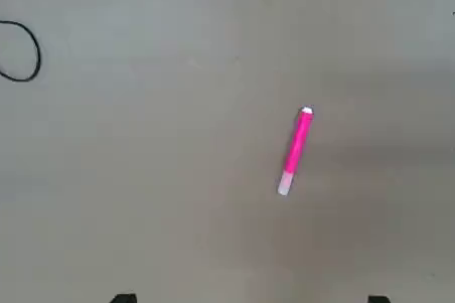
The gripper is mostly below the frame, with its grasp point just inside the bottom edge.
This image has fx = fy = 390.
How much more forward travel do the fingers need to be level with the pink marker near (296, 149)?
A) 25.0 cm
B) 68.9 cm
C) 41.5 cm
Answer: C)
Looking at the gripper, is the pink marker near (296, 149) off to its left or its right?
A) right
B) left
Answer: A)
